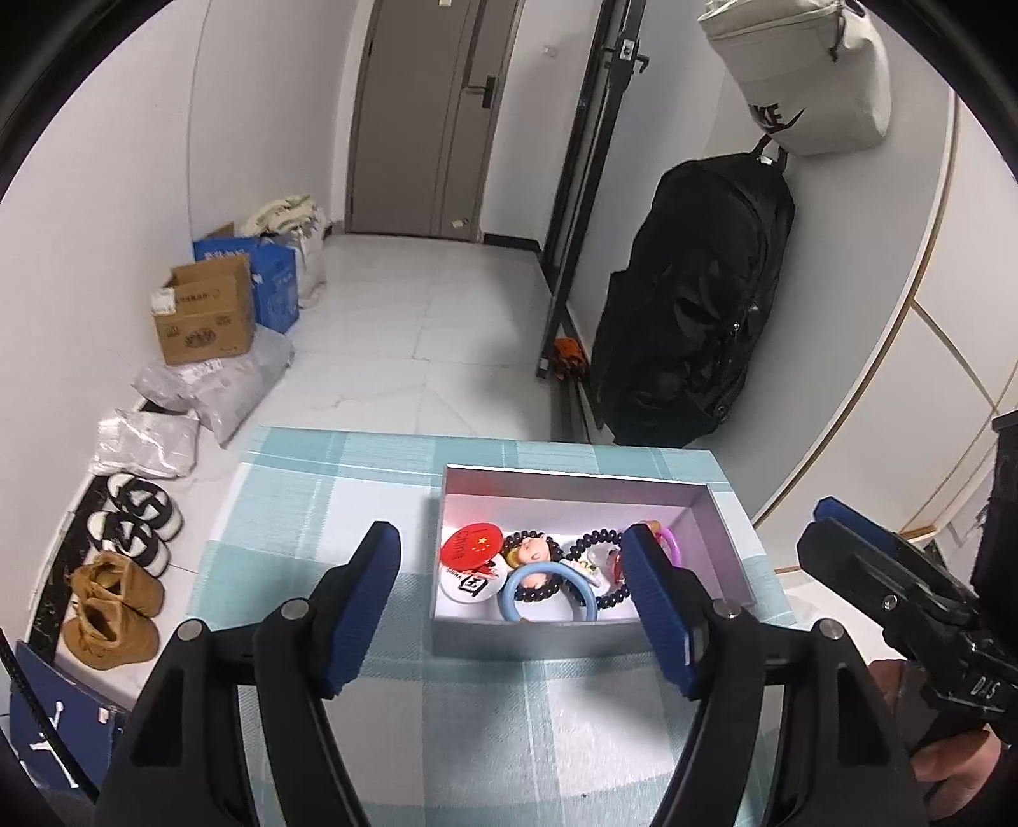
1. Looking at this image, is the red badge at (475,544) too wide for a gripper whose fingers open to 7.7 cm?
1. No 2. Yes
1. No
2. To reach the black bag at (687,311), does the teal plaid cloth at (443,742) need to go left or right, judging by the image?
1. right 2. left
1. right
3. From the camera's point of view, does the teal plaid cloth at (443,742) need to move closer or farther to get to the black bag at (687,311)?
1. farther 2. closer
1. farther
